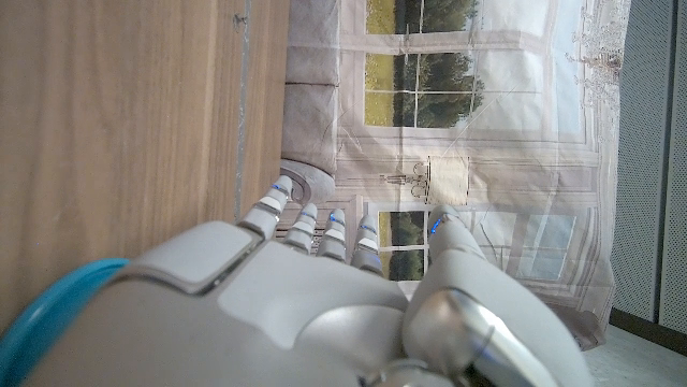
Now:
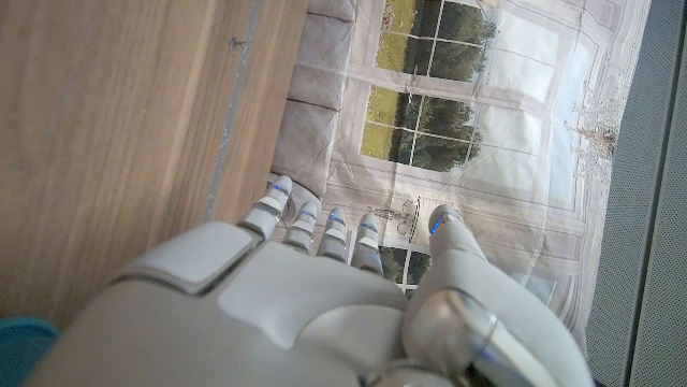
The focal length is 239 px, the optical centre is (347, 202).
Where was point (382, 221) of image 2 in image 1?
[396, 188]
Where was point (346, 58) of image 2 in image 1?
[336, 31]
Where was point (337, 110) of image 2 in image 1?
[336, 85]
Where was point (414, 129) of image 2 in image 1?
[415, 90]
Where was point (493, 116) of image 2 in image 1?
[492, 61]
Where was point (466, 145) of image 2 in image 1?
[469, 96]
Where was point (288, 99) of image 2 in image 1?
[286, 83]
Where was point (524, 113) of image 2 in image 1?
[523, 52]
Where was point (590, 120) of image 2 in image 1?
[592, 48]
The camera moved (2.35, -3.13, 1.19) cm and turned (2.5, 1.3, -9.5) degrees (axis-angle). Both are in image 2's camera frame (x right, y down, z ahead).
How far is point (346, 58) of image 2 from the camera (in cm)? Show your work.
In image 1: (336, 31)
Lens distortion: small, but non-square pixels can throw off triangulation
Estimated depth ≈ 54.7 cm
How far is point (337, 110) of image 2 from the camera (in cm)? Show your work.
In image 1: (336, 85)
Lens distortion: small, but non-square pixels can throw off triangulation
Estimated depth ≈ 55.0 cm
